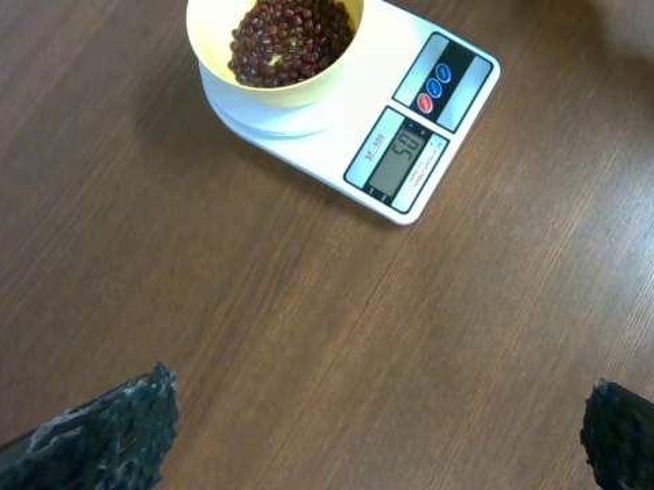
Relative to the gripper, where exactly is the pale-yellow bowl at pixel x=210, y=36: left/right, above/below, ahead/behind (centimetres)? left: 12.3, up: 6.9 and forward: 26.9
From this vantage point, how far off is the white scale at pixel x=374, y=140 (centimetres)? Digits only. 33.1
